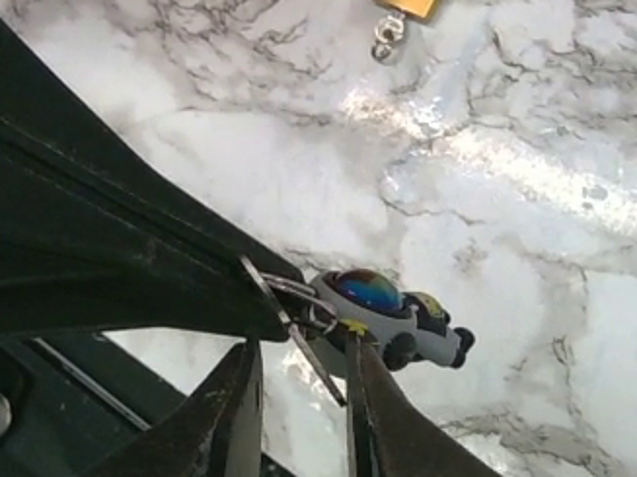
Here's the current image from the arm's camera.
The scene depth at the spot at <450, 456> is 8.8 cm.
The scene depth at the spot at <534, 111> is 36.3 cm.
The scene depth at the spot at <2, 201> is 12.4 cm.
The scene depth at the spot at <355, 28> is 41.2 cm.
The scene depth at the spot at <355, 32> is 41.2 cm.
The scene depth at the spot at <98, 197> is 13.6 cm.
Judging by eye, the spot at <191, 300> is 15.0 cm from the camera.
